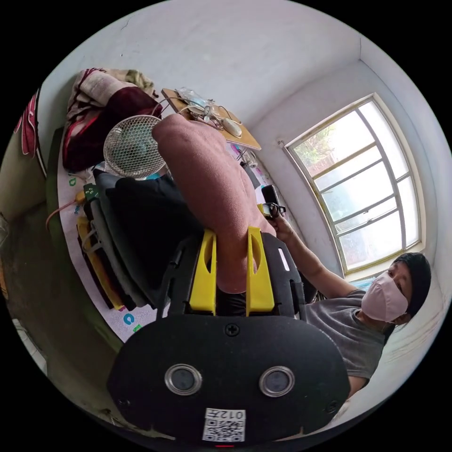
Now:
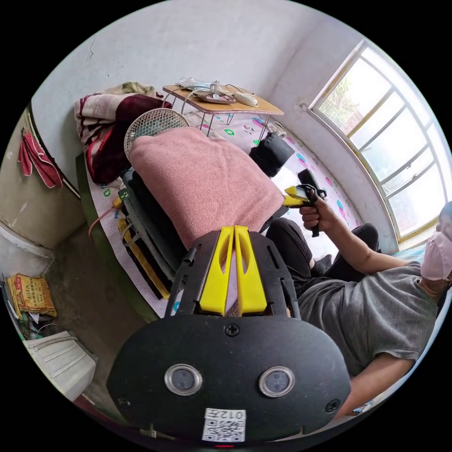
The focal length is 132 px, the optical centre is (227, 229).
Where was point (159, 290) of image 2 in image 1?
[111, 300]
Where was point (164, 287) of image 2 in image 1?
[117, 298]
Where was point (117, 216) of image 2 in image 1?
[77, 211]
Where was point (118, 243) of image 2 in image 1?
[74, 242]
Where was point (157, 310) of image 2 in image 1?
[108, 319]
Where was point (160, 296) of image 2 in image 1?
[111, 306]
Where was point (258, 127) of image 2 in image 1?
[234, 153]
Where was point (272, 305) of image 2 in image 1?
on the gripper
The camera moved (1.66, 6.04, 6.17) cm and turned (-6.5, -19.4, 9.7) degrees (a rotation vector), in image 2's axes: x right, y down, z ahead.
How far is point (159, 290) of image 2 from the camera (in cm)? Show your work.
Same point in image 1: (111, 300)
Lens distortion: too large to triangulate
Depth: about 71.0 cm
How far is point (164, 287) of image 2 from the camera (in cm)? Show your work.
Same point in image 1: (117, 298)
Lens distortion: too large to triangulate
Depth: about 72.1 cm
